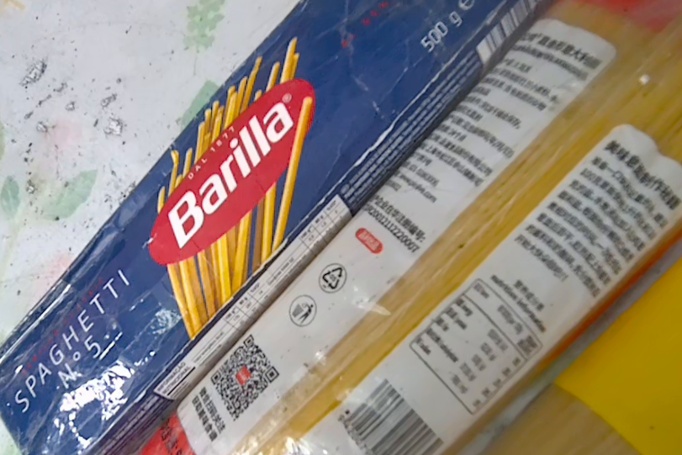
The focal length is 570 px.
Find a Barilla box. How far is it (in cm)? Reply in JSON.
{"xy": [387, 41], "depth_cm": 20.2}
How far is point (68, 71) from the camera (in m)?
0.311
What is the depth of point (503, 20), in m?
0.202
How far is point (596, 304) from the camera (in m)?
0.175
